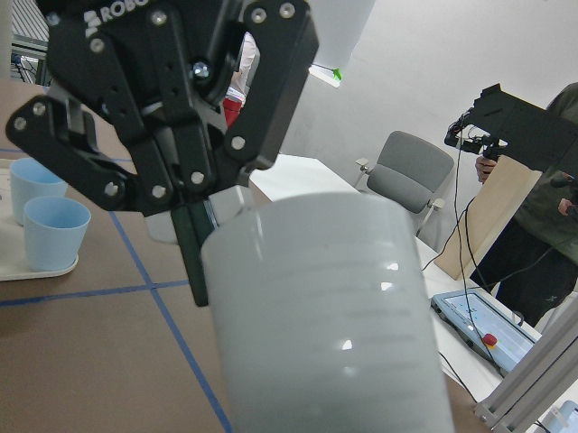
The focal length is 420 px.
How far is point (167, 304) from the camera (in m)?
0.590
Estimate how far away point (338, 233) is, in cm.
12.8
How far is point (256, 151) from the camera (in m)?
0.158
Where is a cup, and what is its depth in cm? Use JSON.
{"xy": [45, 253], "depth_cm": 52.7}
